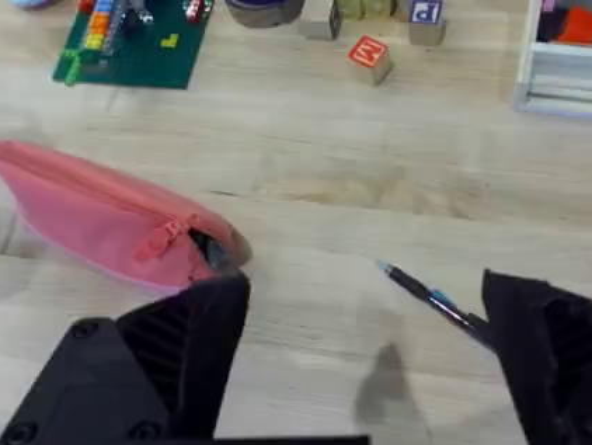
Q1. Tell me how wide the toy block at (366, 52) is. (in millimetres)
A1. 41

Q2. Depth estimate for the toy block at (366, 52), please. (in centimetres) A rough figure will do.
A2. 48

